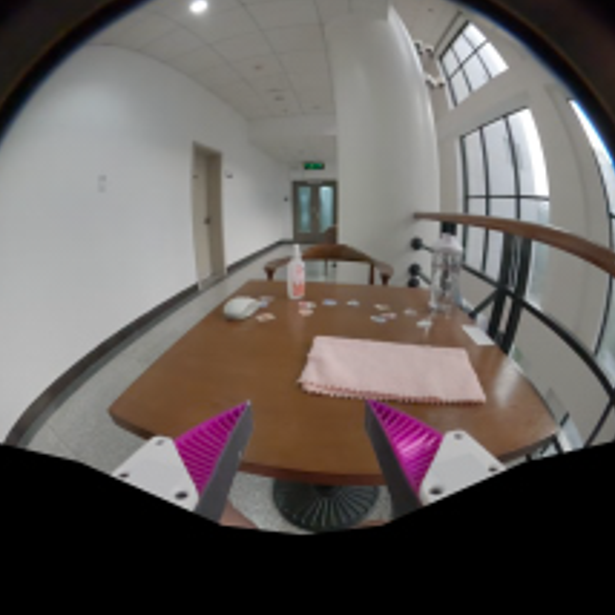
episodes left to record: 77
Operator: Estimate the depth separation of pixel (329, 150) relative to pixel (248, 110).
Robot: ~189 centimetres
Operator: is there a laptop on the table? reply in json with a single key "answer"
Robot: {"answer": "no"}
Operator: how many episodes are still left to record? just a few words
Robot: 77 episodes
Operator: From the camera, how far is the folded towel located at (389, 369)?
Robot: ~38 centimetres
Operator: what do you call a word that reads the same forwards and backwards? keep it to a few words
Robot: a palindrome
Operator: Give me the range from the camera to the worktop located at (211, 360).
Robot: ~41 centimetres
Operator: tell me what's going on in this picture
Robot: a gripper with two ridged fingers faces a brown wooden table holding a pink folded cloth, a white mouse, a pump bottle, a clear bottle and some small scattered pieces, in a bright hallway with big windows.
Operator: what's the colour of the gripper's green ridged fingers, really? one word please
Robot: magenta
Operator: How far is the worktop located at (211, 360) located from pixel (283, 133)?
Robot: ~550 centimetres
